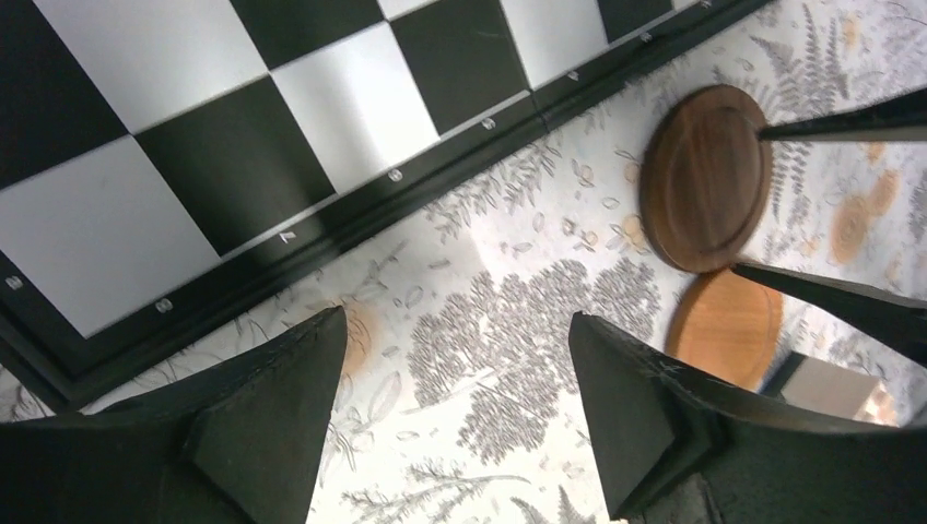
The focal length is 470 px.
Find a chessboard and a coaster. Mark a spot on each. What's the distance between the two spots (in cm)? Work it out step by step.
Chessboard: pixel (233, 130), depth ≈ 11.9 cm
Coaster: pixel (706, 169), depth ≈ 22.2 cm
Gap in the image plane ≈ 17.4 cm
Depth gap = 22.2 - 11.9 = 10.3 cm
Straight-line distance = sqrt(gap in the image plane^2 + depth gap^2) = sqrt(17.4^2 + 10.3^2) = 20.2 cm
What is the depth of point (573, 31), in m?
0.157
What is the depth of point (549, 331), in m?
0.207
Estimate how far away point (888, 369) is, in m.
0.377
